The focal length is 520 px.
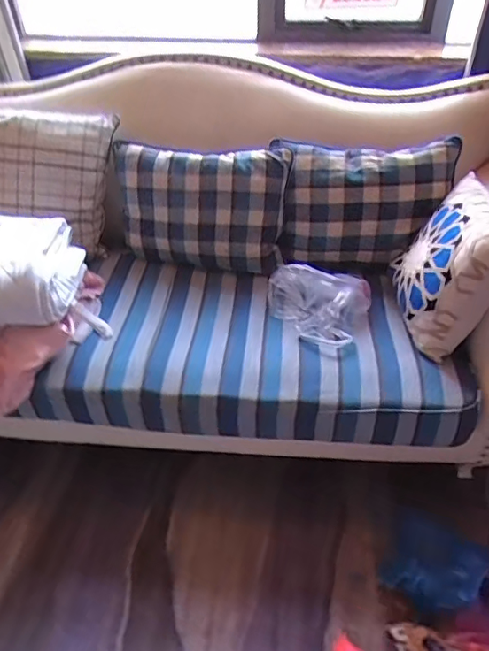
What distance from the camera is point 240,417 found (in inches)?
47.77

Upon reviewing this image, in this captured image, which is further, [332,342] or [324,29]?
[324,29]

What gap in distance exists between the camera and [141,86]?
1.451m

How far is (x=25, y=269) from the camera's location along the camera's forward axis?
43.92 inches

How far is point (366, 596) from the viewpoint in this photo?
1.178 m

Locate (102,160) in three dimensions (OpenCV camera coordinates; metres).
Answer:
(-0.380, -0.442, 1.380)

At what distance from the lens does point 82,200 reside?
138.5cm

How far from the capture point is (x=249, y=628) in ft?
3.716

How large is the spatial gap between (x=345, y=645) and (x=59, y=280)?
3.229ft

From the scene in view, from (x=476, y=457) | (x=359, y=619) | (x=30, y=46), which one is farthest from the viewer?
(x=30, y=46)

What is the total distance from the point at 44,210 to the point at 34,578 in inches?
35.80

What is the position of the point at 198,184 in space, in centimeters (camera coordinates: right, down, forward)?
(-11.7, -36.4, 132.8)

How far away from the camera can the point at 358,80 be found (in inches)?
57.81

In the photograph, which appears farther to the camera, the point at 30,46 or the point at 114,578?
the point at 30,46

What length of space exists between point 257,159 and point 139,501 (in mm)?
916

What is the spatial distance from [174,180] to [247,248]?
25.9 centimetres

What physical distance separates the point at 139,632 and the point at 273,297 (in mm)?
840

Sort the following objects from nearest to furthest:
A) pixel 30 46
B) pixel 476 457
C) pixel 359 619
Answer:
1. pixel 359 619
2. pixel 476 457
3. pixel 30 46

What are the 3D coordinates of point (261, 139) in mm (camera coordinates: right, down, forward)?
(54, -579, 1601)

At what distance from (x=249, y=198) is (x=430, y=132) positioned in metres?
0.563

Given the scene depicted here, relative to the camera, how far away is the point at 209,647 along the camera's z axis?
1.103 metres

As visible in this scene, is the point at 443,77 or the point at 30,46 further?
the point at 30,46

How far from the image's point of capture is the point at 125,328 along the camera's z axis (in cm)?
129.0
